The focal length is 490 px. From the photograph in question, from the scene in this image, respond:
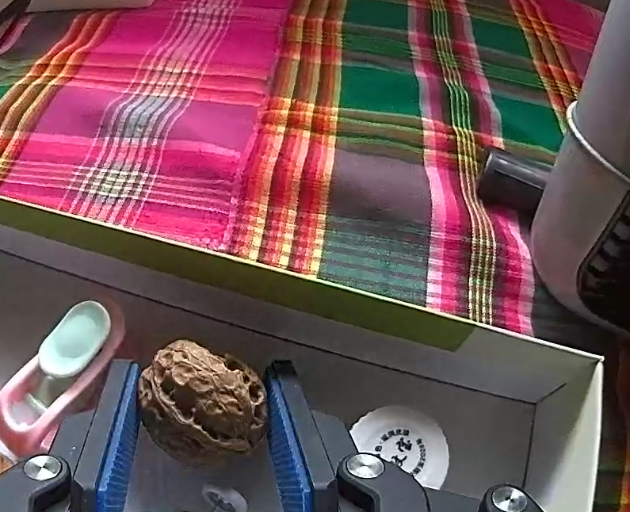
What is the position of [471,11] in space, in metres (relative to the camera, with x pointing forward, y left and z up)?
(0.270, -0.106, 0.149)

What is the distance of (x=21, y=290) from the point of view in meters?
0.138

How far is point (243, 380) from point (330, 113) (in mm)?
128

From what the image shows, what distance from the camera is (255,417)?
105 millimetres

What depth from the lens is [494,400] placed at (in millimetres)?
132

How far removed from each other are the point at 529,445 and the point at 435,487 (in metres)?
0.042

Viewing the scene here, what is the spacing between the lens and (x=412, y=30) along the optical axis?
24.7 cm

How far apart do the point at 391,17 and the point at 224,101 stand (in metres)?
0.121

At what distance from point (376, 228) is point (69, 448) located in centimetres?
11.7

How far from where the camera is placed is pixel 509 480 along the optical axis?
12.0 cm

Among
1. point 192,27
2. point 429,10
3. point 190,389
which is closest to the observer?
point 190,389

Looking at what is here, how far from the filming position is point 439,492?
81 mm

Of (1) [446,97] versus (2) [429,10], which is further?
(2) [429,10]

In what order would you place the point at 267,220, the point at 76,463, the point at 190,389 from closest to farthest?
the point at 76,463 < the point at 190,389 < the point at 267,220

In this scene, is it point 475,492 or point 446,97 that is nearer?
point 475,492

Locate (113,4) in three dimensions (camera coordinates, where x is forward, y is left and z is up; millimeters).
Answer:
(244, 112, 151)

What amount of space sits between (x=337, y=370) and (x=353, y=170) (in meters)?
0.076

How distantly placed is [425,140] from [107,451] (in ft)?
0.540

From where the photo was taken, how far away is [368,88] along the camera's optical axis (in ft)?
0.696

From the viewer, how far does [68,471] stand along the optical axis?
0.070 meters

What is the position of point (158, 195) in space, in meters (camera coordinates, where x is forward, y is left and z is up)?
(0.166, 0.055, 0.022)

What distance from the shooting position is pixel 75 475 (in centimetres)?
7.0
